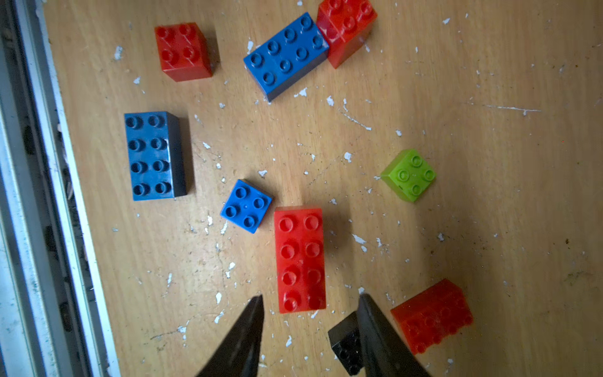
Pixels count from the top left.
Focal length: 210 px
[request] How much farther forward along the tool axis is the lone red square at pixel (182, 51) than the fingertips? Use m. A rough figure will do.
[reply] About 0.12 m.
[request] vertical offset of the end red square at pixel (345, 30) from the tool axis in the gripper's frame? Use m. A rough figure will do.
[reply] Up 0.11 m.
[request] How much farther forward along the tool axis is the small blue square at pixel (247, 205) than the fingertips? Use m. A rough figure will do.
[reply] About 0.08 m.
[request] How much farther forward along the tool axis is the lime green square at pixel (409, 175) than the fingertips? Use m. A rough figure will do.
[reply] About 0.10 m.
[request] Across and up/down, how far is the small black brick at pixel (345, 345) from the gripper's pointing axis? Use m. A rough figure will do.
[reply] Right 0.03 m, then down 0.10 m.
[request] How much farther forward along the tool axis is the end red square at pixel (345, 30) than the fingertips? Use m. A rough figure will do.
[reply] About 0.12 m.
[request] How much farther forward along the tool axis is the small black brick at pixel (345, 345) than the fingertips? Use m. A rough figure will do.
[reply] About 0.04 m.
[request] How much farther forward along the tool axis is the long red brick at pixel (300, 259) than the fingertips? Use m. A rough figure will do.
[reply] About 0.04 m.
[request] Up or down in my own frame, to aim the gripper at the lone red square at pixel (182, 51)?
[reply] Up.
